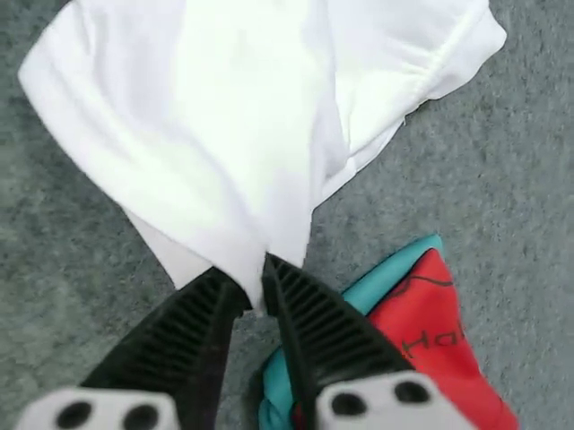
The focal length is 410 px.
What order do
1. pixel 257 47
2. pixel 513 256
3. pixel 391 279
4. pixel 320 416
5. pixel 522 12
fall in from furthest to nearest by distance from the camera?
pixel 513 256 → pixel 522 12 → pixel 391 279 → pixel 257 47 → pixel 320 416

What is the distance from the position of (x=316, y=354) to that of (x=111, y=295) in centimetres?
10.4

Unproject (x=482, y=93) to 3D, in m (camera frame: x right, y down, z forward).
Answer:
(0.127, -0.074, 0.260)

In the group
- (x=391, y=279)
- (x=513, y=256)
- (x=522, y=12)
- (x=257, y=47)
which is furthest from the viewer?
(x=513, y=256)

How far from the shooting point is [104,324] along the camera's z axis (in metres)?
0.162

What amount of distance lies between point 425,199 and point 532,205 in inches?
4.94

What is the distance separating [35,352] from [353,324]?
0.123 meters

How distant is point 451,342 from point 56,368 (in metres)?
0.202

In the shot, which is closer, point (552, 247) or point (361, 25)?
point (361, 25)

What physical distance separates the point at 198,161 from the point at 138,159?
0.78 inches

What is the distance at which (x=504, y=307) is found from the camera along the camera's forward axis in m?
0.321

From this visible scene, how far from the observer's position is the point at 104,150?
13.4 centimetres

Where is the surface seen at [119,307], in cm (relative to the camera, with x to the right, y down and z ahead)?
(-6.5, 3.9, 16.4)

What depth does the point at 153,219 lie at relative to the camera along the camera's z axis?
0.454 feet

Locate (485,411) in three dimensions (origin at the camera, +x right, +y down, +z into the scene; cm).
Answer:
(12.3, 12.2, 24.7)

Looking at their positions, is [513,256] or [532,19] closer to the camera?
[532,19]

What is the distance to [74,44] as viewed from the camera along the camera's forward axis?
0.131 meters

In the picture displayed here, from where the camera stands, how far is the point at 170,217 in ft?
0.456

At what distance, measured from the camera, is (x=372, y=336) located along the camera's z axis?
0.094m

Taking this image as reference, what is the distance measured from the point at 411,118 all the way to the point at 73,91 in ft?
0.567

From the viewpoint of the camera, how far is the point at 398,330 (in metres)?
0.213

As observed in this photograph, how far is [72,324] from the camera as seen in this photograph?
0.512 feet
